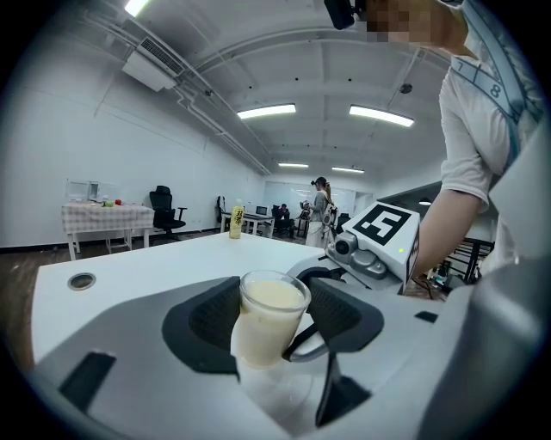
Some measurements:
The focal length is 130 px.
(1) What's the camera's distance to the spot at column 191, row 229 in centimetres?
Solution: 298
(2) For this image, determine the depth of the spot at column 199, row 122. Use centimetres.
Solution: 244
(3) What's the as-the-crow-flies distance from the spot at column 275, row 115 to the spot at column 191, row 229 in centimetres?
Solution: 378
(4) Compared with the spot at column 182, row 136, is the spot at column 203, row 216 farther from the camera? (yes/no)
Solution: yes
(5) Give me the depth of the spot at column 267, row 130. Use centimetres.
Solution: 375
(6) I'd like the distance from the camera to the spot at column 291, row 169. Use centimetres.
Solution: 554
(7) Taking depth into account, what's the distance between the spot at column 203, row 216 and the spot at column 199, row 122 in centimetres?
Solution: 244
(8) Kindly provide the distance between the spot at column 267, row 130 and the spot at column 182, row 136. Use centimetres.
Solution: 258
